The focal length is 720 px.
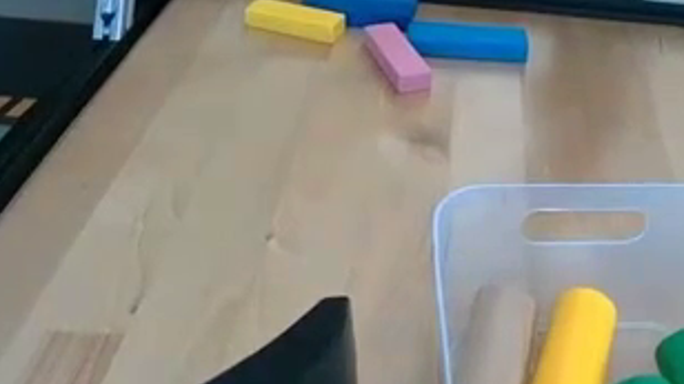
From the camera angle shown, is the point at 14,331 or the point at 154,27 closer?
the point at 14,331

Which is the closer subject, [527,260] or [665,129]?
[527,260]

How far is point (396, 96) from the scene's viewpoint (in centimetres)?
50.1

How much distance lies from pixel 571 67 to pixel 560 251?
25.9 centimetres

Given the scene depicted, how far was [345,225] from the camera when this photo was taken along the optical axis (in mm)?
400

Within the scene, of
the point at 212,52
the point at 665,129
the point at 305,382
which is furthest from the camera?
the point at 212,52

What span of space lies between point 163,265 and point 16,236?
79mm

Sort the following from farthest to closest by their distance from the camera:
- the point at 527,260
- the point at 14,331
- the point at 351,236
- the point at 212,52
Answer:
the point at 212,52 → the point at 351,236 → the point at 14,331 → the point at 527,260

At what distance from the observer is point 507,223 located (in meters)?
0.31

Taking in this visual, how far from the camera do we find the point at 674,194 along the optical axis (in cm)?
29.5

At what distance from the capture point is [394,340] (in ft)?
1.10

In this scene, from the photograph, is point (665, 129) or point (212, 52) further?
point (212, 52)

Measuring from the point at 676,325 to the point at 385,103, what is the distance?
246 mm

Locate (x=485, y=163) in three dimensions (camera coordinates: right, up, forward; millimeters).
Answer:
(89, 18, 439)

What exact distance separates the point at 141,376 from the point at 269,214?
0.376 ft

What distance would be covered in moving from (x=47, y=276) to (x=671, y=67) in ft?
1.45

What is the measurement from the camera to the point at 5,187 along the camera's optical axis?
42.8cm

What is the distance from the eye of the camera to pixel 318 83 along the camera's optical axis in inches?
20.30

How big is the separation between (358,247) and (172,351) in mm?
105

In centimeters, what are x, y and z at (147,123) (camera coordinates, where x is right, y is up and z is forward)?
(-11.7, 4.2, 48.2)

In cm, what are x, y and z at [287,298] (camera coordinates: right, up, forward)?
(-2.5, -5.2, 36.0)

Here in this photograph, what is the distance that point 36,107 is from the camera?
0.49 m

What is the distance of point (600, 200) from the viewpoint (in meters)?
0.30
